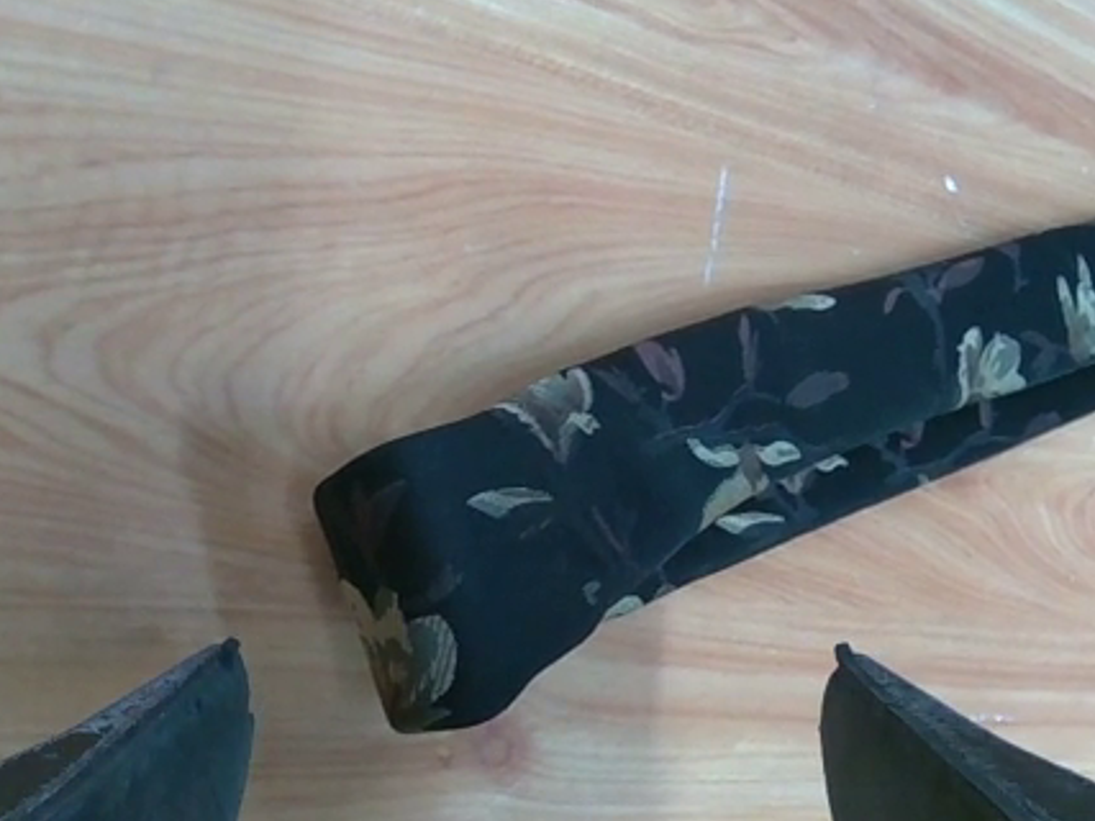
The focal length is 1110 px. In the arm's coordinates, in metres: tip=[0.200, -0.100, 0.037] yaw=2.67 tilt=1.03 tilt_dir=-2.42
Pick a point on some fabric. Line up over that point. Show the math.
Fabric: pixel (711, 442)
Spot straight below the gripper: (500, 668)
Offset right in the picture: about 0.044 m
Offset up in the picture: about 0.036 m
Picture right, in the arm's axes = (cos(yaw), sin(yaw)) = (cos(2.67), sin(2.67)) = (-0.891, 0.454)
Picture up, in the arm's axes = (-sin(yaw), cos(yaw)) = (-0.454, -0.891)
Move = offset right * picture right + offset up * picture up = 0.044 * (-0.891, 0.454) + 0.036 * (-0.454, -0.891) = (-0.056, -0.012) m
Goal = tip + move = (0.200, -0.100) + (-0.056, -0.012) = (0.144, -0.112) m
Distance to move = sqrt((-0.056)^2 + (-0.012)^2) = 0.057 m
Lined up already (within 0.02 m)? 0.057 >= 0.02, so no
